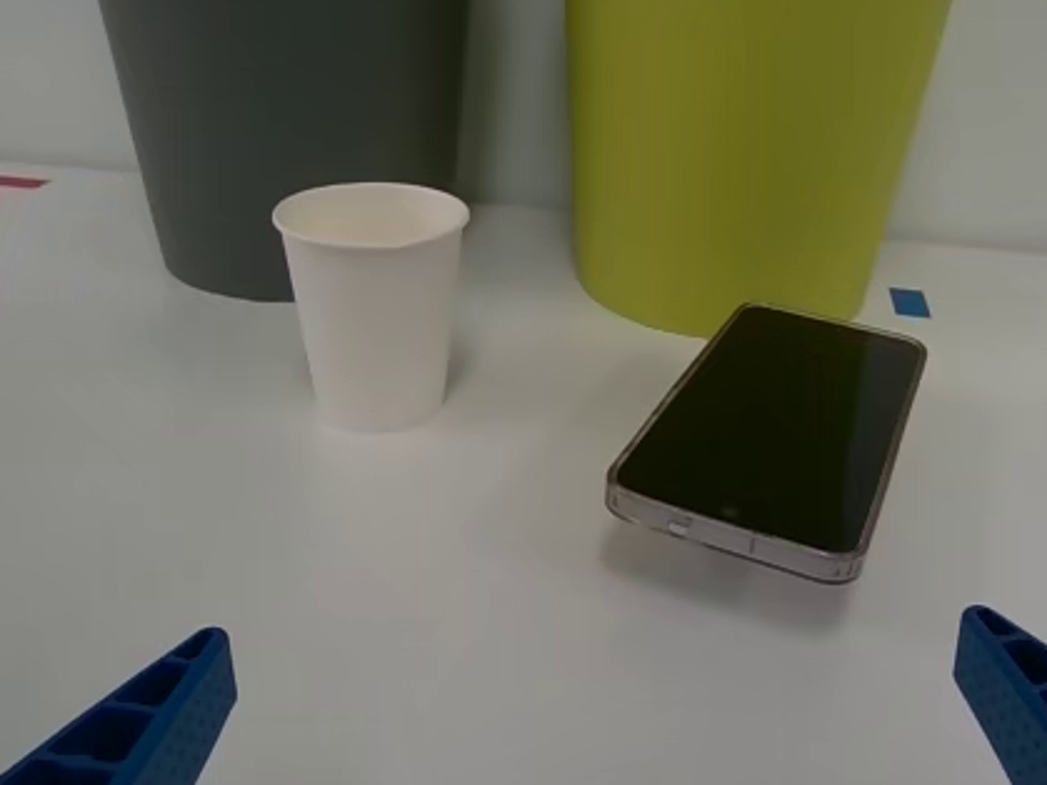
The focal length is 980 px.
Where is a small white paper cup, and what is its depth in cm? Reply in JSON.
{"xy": [373, 286], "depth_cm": 34.9}
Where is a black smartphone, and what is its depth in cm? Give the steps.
Location: (788, 441)
Edges: (666, 398), (891, 467)
Size in pixels = sqrt((891 - 666)^2 + (467 - 398)^2) = 235 px
Real size: about 7.8 cm
Distance = focal length * real size / size in pixels = 980 * 7.8 / 235 = 32.5 cm
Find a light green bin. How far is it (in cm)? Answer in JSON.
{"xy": [750, 46], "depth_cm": 40.6}
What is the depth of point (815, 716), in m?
0.272
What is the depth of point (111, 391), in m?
0.405
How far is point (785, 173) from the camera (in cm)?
43.9
